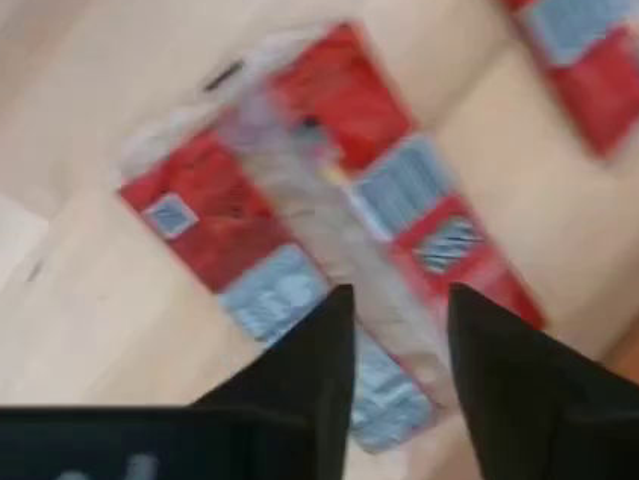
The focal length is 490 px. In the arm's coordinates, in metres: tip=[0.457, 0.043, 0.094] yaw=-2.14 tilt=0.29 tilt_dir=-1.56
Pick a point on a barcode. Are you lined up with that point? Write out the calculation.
Barcode: pixel (583, 5)
Going straight down, the gripper lands at: (335, 219)
Gap right in the picture ≈ 0.096 m
Gap up in the picture ≈ 0.083 m
Picture right, in the arm's axes = (cos(yaw), sin(yaw)) = (cos(-2.14), sin(-2.14)) = (-0.539, -0.842)
Picture up, in the arm's axes = (-sin(yaw), cos(yaw)) = (0.842, -0.539)
Move = gap right * picture right + gap up * picture up = 0.096 * (-0.539, -0.842) + 0.083 * (0.842, -0.539) = (0.018, -0.126) m
New position = tip + move = (0.457, 0.043) + (0.018, -0.126) = (0.475, -0.083) m
Distance to move = sqrt(0.018^2 + (-0.126)^2) = 0.127 m
Lined up (within 0.02 m)? 0.127 >= 0.02, so no
